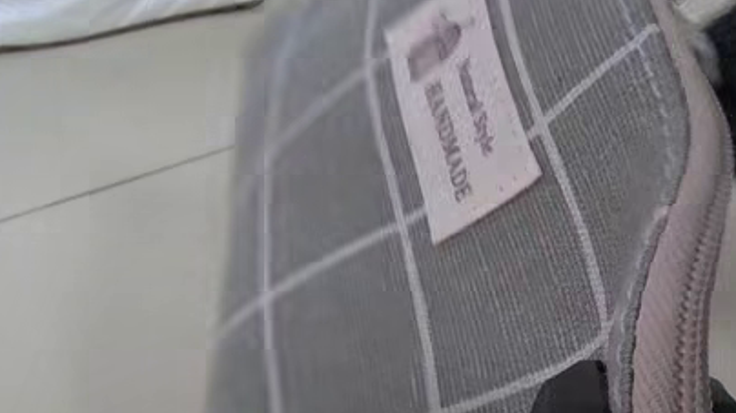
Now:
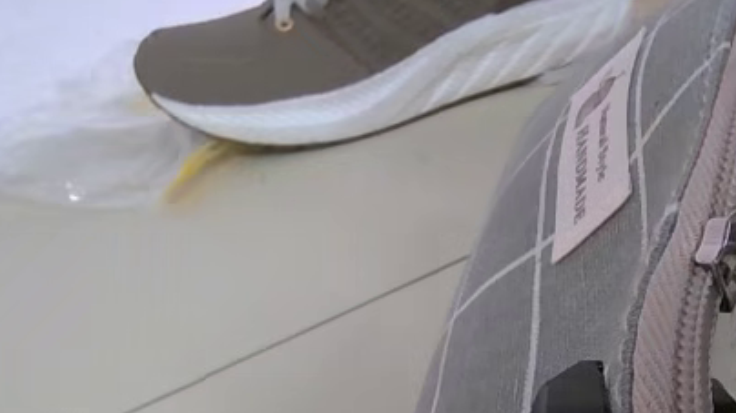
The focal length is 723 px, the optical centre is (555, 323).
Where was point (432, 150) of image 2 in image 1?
[129, 66]
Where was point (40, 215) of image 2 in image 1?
out of view
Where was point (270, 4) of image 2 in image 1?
out of view
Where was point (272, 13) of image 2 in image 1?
out of view
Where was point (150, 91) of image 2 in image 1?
out of view
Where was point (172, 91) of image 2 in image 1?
out of view
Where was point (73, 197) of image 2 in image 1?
out of view
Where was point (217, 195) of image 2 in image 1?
out of view
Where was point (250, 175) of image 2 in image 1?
out of view
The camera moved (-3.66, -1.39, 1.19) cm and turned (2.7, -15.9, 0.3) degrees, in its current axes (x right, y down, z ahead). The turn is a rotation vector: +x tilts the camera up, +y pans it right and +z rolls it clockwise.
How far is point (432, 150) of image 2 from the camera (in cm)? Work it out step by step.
In image 1: (129, 66)
Lens distortion: too large to triangulate
Estimated depth: about 35.6 cm
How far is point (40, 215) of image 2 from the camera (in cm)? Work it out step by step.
In image 1: out of view, so can't triangulate
Estimated depth: about 36.9 cm
